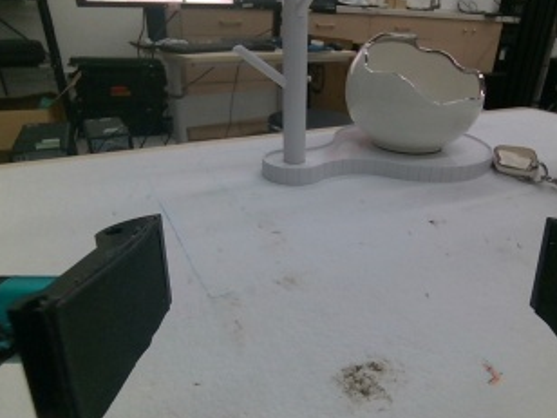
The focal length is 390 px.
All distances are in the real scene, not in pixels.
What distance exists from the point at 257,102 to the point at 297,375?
6.221 feet

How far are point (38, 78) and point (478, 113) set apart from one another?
9.362ft

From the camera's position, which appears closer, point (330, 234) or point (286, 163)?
point (330, 234)

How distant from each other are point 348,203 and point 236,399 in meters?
0.19

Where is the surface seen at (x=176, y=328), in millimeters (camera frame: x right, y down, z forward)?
(-48, 57, 190)

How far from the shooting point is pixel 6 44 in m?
2.39

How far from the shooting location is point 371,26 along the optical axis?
105.43 inches

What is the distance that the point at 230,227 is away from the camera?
0.28 meters

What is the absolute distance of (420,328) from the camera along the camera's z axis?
186mm

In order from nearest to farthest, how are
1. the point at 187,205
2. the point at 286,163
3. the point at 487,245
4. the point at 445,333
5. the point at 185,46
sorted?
the point at 445,333, the point at 487,245, the point at 187,205, the point at 286,163, the point at 185,46

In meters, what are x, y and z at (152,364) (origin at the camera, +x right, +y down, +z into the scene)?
(-0.053, 0.066, 0.170)

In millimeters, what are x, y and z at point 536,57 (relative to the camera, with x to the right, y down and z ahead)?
(2042, -1207, 2937)

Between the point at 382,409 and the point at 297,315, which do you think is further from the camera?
the point at 297,315

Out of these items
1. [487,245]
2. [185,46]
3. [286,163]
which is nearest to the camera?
[487,245]

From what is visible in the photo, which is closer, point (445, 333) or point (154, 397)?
point (154, 397)

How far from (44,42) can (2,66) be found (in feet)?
1.05

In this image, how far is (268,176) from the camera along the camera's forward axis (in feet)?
1.16

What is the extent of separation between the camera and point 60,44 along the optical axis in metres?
2.67

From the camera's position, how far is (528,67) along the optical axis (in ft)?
9.81

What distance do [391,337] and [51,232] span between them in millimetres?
227

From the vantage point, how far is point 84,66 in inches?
94.96

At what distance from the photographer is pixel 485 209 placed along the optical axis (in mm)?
304

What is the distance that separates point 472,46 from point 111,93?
2.73m
